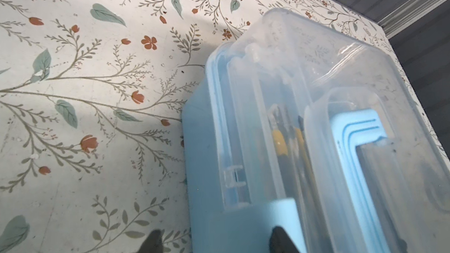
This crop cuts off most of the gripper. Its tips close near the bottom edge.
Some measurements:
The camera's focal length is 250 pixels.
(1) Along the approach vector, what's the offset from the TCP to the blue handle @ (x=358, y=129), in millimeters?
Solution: 54 mm
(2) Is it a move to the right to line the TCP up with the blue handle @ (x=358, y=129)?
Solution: yes
